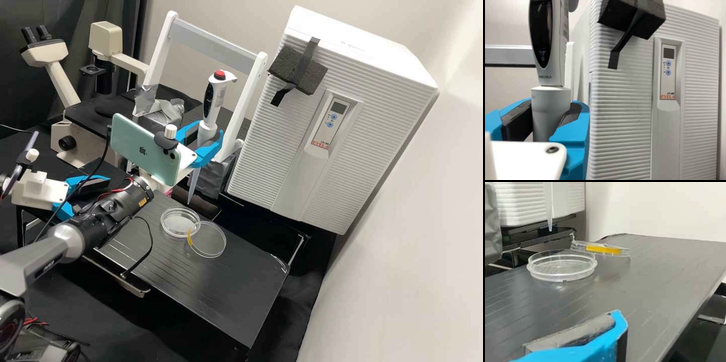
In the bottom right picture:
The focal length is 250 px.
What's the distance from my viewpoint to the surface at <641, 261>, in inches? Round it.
16 inches
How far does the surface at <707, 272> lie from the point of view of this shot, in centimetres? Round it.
35 centimetres
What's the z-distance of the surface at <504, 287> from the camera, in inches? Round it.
12 inches
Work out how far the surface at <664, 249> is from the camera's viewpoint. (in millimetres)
468 millimetres
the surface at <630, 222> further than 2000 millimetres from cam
No
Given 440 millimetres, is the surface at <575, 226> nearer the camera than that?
No
